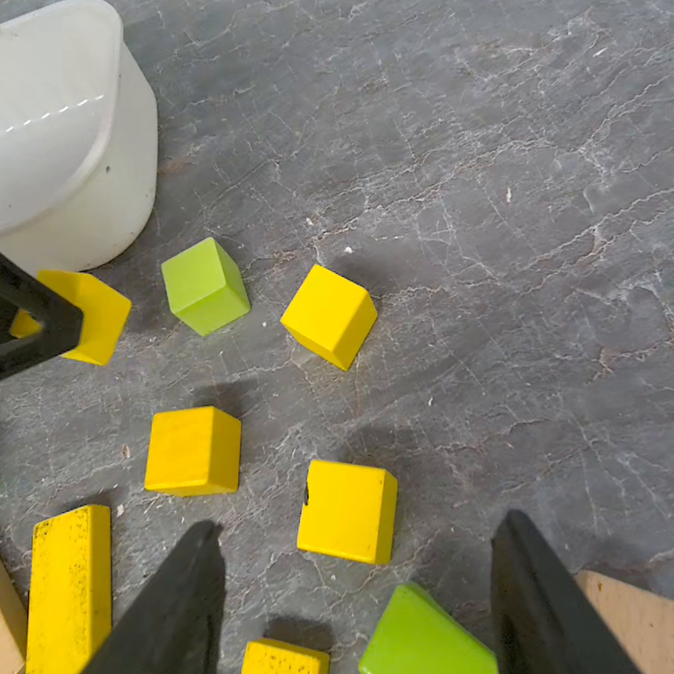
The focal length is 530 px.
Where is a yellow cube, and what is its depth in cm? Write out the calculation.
Pixel: (193, 438)
Edges: (149, 449), (239, 453)
Span in pixels = √((239 - 149)² + (453 - 449)²) = 90 px
Real span ≈ 3.9 cm
Distance = focal length × real span / span in pixels = 530 × 3.9 / 90 = 23.0 cm
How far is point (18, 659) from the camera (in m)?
0.217
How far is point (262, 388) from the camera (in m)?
0.261
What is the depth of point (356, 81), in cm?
33.6
